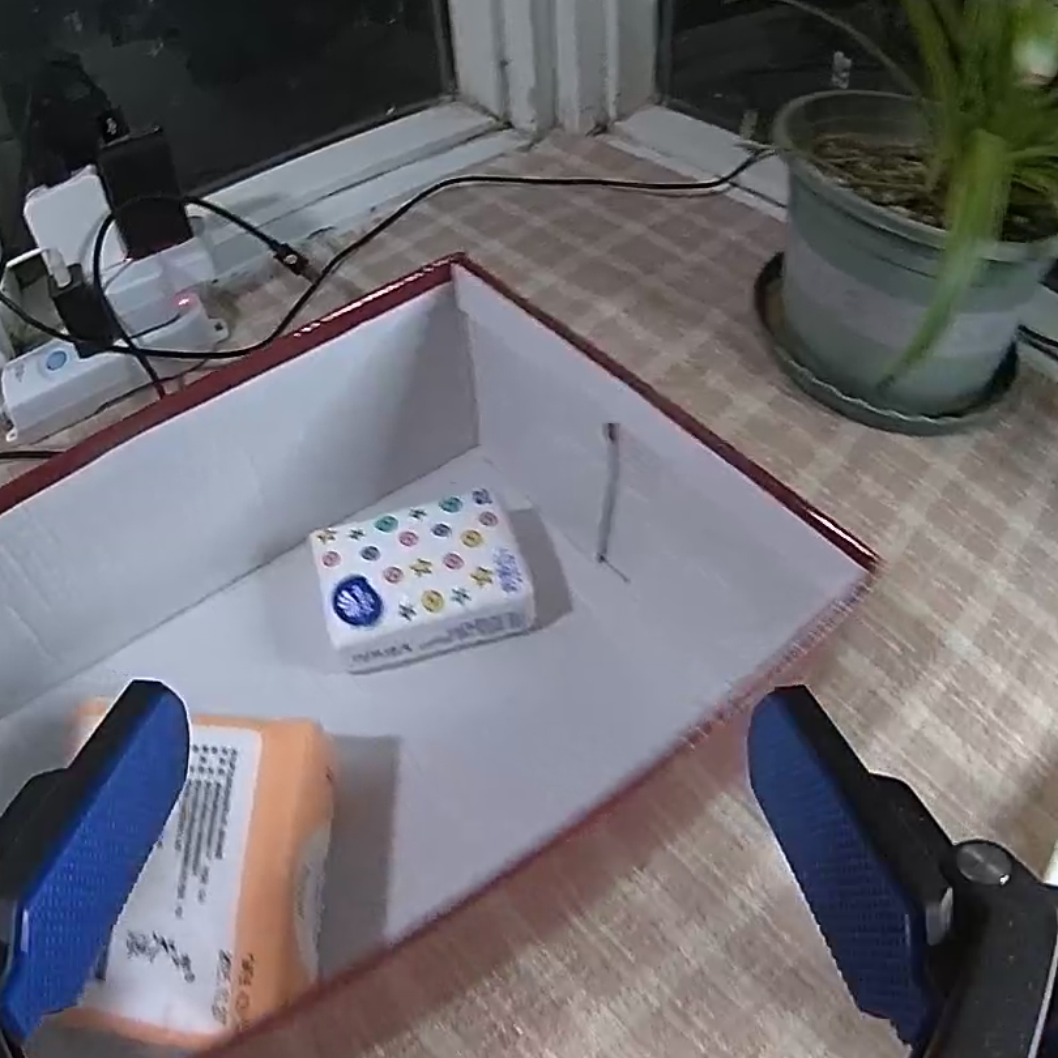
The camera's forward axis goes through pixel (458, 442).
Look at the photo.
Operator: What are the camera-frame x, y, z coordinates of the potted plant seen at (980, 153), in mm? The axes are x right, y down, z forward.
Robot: [176, -110, 220]
